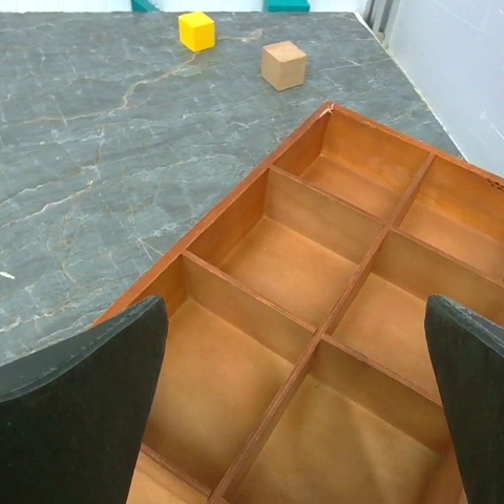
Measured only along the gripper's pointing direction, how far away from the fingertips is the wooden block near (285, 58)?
roughly 0.302 m
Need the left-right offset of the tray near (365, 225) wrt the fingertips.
0.041 m right
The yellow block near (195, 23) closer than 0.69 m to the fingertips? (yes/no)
yes
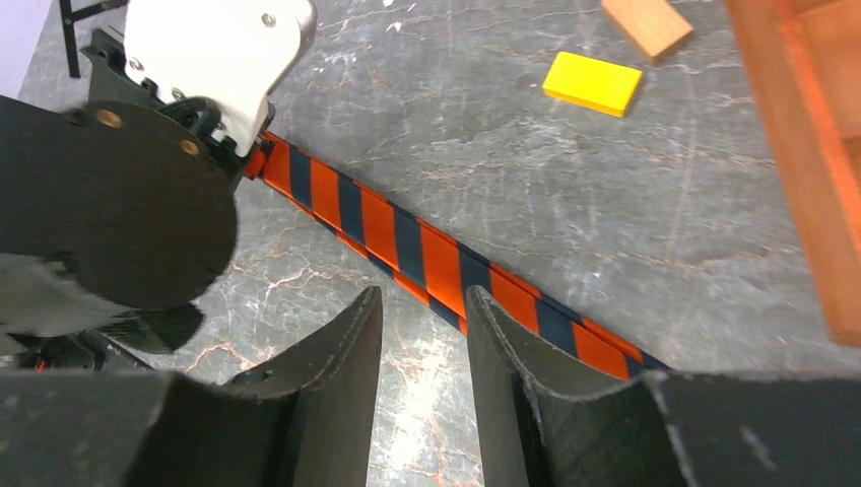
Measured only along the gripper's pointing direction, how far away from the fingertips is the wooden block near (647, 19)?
roughly 0.178 m
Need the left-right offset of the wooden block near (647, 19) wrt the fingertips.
0.128 m right
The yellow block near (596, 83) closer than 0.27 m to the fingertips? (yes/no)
yes
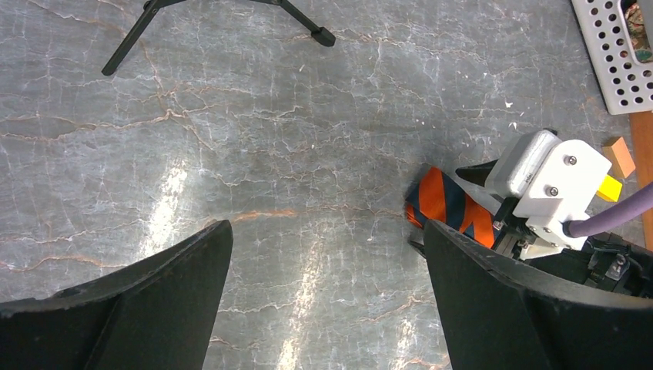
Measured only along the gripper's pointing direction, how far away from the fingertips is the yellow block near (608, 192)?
roughly 0.177 m
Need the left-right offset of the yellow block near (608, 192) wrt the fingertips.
0.355 m right
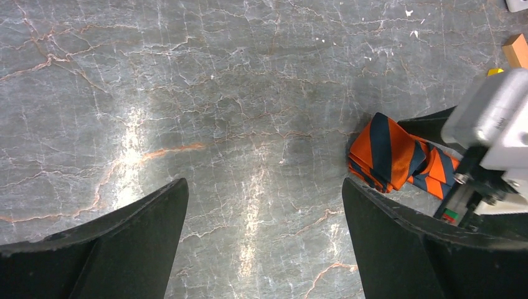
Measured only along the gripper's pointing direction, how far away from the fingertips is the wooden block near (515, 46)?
roughly 0.245 m
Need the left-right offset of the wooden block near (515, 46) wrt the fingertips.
0.328 m right
